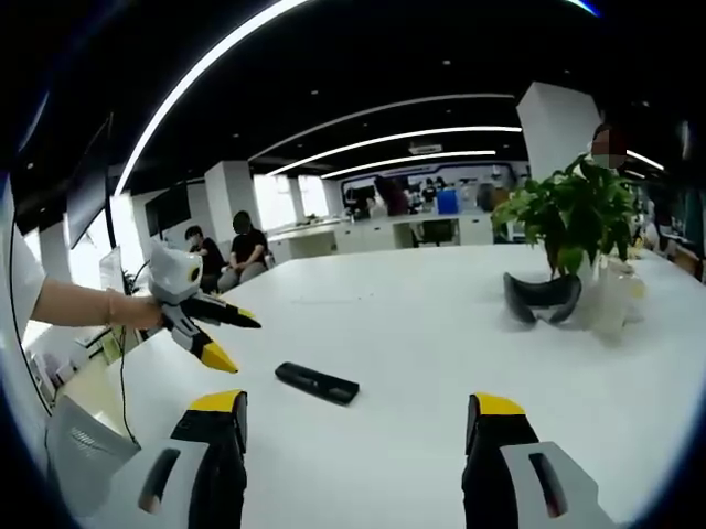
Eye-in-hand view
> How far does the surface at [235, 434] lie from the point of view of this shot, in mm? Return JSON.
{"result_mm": 68}
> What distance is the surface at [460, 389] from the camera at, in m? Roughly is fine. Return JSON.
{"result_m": 0.27}
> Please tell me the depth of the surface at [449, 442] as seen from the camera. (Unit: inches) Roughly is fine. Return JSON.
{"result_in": 8}
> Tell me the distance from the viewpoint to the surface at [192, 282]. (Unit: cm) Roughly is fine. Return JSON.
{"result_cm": 27}
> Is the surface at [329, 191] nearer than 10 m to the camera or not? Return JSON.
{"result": true}
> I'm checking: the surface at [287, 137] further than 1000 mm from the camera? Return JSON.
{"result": true}
